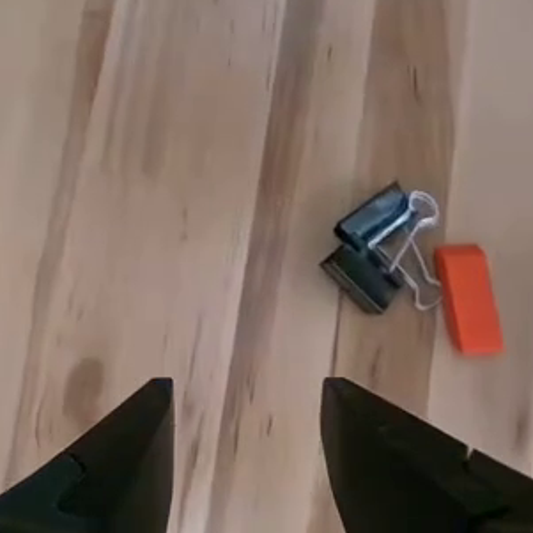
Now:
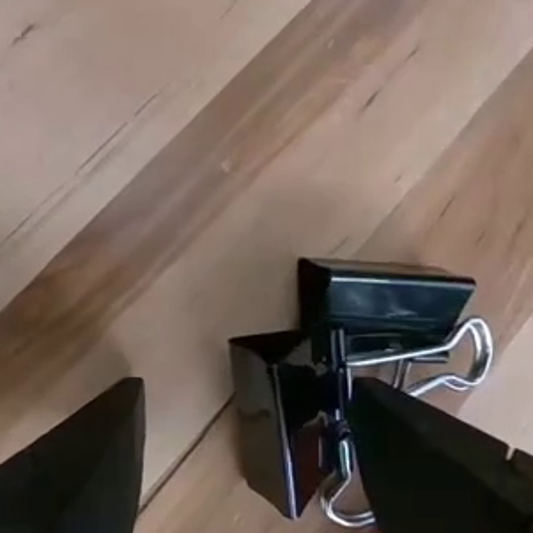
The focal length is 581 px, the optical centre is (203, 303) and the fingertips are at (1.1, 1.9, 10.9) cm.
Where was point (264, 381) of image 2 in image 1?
[338, 273]
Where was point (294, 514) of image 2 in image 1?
[386, 308]
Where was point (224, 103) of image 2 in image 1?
[264, 181]
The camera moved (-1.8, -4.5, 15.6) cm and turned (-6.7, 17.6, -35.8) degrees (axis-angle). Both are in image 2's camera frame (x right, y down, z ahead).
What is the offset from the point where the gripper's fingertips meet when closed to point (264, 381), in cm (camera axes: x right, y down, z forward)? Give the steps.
In image 1: (338, 273)
Lens distortion: small
Corrected for the turn = (338, 273) rotated by (6.7, -17.6, 35.8) degrees = (181, 239)
Shift in y = 239 - 381 = -142 px
Pixels from centre = 239 - 303 = -64 px
Depth = (focal length · move down - pixels from centre · move ahead) / shift = (581 · (-4.5) - (-64) · 15.6) / (-142) = (-2614.5 - (-998.4)) / (-142) = -1616.1 / (-142) = 11.4 cm
Right of the camera = (x - centre x) · depth / focal length = (264 - 203) · 11.4 / 581 = 1.2 cm
Down from the camera = (y - centre y) · depth / focal length = (381 - 303) · 11.4 / 581 = 1.5 cm
From the fingertips = (right, down, depth) - fingertips = (1.2, 1.5, 11.4) - (1.1, 1.9, 10.9) = (0.1, -0.4, 0.5) cm
Between the fingers? yes
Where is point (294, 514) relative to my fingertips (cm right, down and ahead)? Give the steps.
In image 1: (386, 308)
Lens distortion: small
Corrected for the turn = (386, 308) rotated by (6.7, -17.6, 35.8) degrees = (197, 294)
Shift in y = 294 - 514 = -220 px
Pixels from centre = 294 - 303 = -9 px
Depth = (focal length · move down - pixels from centre · move ahead) / shift = (581 · (-4.5) - (-9) · 15.6) / (-220) = (-2614.5 - (-140.4)) / (-220) = -2474.1 / (-220) = 11.2 cm
Right of the camera = (x - centre x) · depth / focal length = (294 - 203) · 11.2 / 581 = 1.8 cm
Down from the camera = (y - centre y) · depth / focal length = (514 - 303) · 11.2 / 581 = 4.1 cm
From the fingertips = (right, down, depth) - fingertips = (1.8, 4.1, 11.2) - (1.1, 1.9, 10.9) = (0.7, 2.2, 0.3) cm
Between the fingers? no
